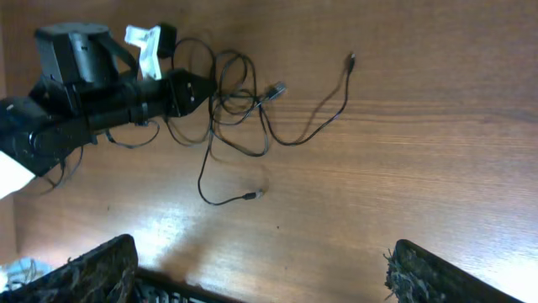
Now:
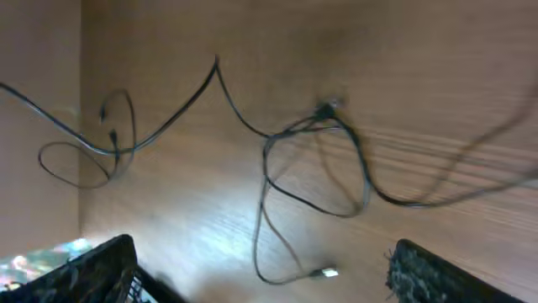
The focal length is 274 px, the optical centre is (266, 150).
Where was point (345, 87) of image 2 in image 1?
[249, 77]
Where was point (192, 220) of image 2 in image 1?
[148, 198]
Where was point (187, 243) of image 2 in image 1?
[145, 219]
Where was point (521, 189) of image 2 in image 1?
[343, 120]
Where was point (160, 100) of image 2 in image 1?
hidden
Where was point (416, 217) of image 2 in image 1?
[299, 149]
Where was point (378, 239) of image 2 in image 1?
[281, 169]
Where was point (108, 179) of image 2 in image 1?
[54, 186]
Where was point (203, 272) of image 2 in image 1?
[162, 238]
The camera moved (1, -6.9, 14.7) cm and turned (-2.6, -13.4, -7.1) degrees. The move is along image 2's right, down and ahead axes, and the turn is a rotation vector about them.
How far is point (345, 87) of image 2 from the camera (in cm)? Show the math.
Same point in image 1: (249, 77)
Lens distortion: small
With the camera's turn undone = (249, 77) rotated by (2.6, 13.4, 7.1) degrees = (324, 65)
Shift in y = 65 - 87 = -22 px
Pixels from centre = 65 - 150 = -85 px
Depth = (focal length · move down - pixels from centre · move ahead) / shift = (274 · (-6.9) - (-85) · 14.7) / (-22) = (-1890.6 - (-1249.5)) / (-22) = -641.1 / (-22) = 29.1 cm
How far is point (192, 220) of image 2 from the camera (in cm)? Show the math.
Same point in image 1: (148, 198)
Lens distortion: small
With the camera's turn undone = (148, 198) rotated by (2.6, 13.4, 7.1) degrees = (215, 172)
Shift in y = 172 - 220 = -48 px
Pixels from centre = 172 - 150 = 22 px
Depth = (focal length · move down - pixels from centre · move ahead) / shift = (274 · (-6.9) - 22 · 14.7) / (-48) = (-1890.6 - 323.4) / (-48) = -2214 / (-48) = 46.1 cm
